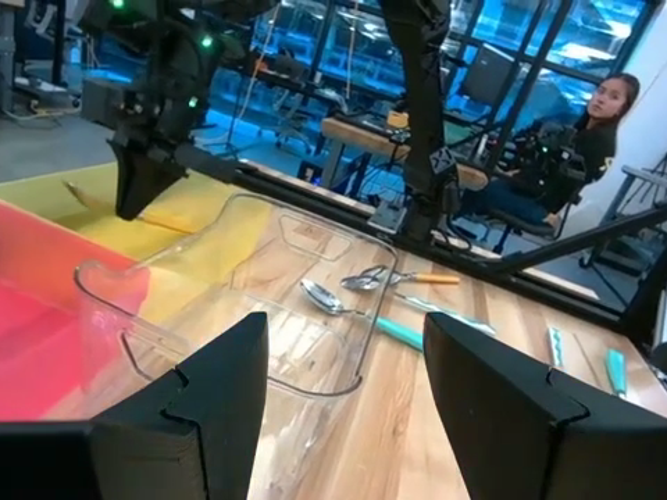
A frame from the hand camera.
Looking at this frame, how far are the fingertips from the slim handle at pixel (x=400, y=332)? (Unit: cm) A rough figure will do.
Around 39 cm, I'd say.
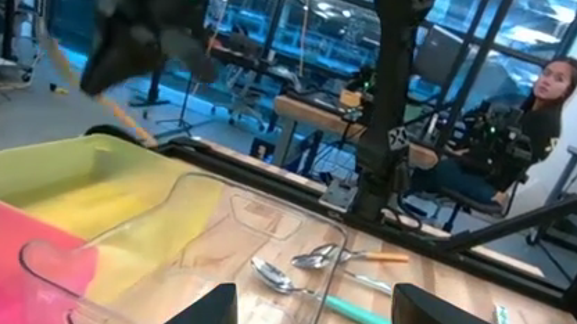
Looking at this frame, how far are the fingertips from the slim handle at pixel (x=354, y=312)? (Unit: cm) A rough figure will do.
Around 39 cm, I'd say.
